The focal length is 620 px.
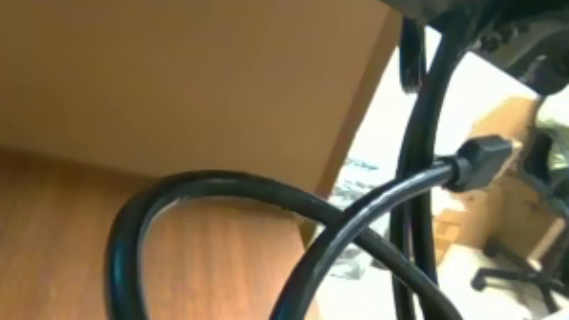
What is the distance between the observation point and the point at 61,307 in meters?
0.621

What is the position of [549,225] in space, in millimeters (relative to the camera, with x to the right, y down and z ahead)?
(1227, 308, 2866)

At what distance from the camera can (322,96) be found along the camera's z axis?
0.913 metres

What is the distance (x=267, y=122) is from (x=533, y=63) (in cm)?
73.4

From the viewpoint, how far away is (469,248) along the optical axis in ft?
10.161

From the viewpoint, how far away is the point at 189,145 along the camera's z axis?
91.5cm

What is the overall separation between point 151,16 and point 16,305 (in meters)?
0.414

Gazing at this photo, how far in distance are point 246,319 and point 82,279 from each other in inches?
7.39

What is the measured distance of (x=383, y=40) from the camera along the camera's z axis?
0.890m

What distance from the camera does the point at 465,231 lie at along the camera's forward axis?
9.912 ft

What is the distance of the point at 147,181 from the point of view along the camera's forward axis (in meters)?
0.908

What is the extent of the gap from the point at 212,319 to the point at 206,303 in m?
0.025

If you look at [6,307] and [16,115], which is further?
[16,115]

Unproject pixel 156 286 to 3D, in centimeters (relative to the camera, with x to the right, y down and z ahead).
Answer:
(-14.7, 14.6, 70.1)

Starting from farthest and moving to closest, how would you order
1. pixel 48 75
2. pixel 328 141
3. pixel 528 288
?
pixel 528 288 → pixel 328 141 → pixel 48 75

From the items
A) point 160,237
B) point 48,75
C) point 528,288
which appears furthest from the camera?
point 528,288

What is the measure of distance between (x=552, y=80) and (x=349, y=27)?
2.312ft

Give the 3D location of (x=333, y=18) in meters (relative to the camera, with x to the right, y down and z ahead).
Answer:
(0.067, -0.193, 0.864)

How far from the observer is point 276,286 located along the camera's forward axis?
77.3cm

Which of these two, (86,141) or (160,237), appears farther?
(86,141)

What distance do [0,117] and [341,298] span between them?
168.5 centimetres

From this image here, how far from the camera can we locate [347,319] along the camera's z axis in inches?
86.62

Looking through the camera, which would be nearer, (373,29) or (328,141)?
(373,29)
